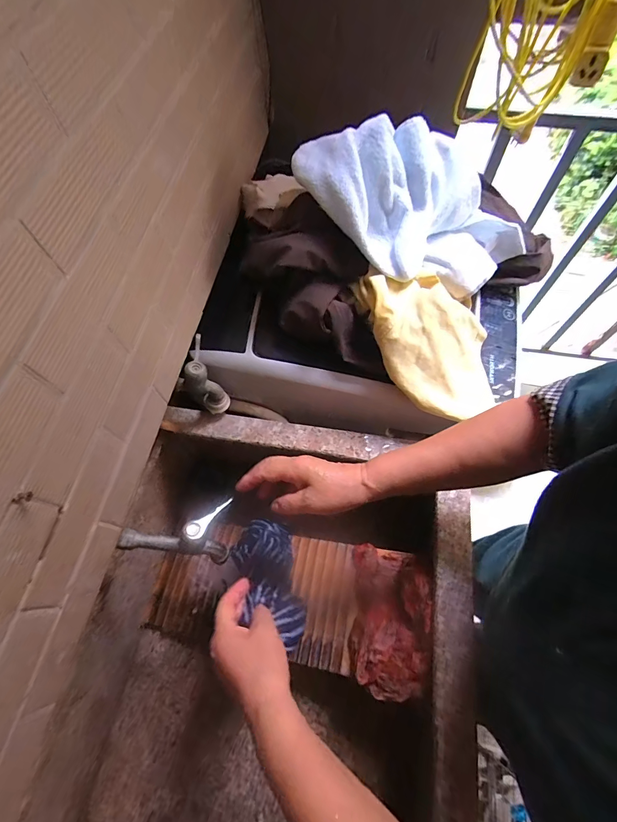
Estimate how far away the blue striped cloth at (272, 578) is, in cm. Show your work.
Edge pixels: (270, 520), (287, 652)
True size ≈ 19.9 cm
Apparent size = √((287 − 270)² + (652 − 520)²) = 133 px
Focal length ≈ 360 px
Distance = focal length × true size ÷ apparent size = 360 × 19.9 ÷ 133 = 53.9 cm
